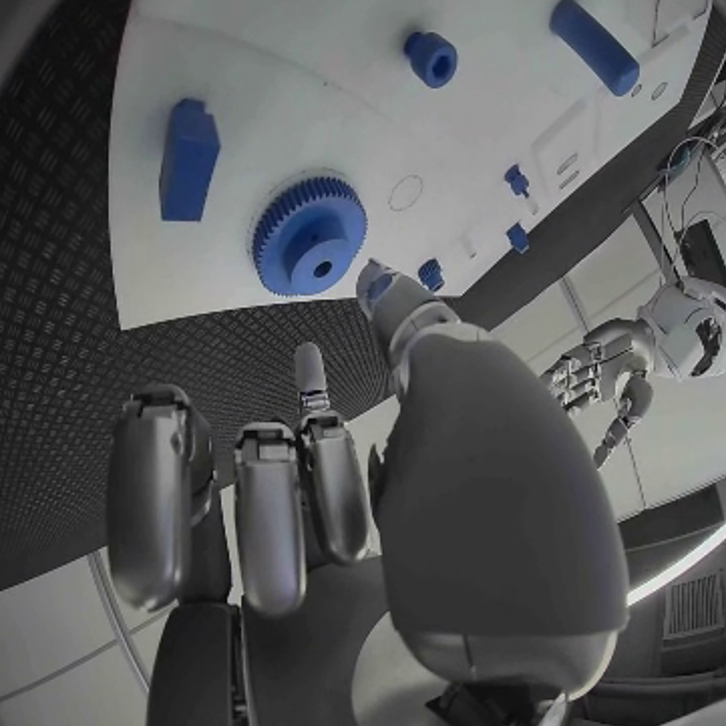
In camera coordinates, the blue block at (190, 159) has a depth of 56mm.
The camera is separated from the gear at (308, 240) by 119mm.
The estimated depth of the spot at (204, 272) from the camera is 121mm.
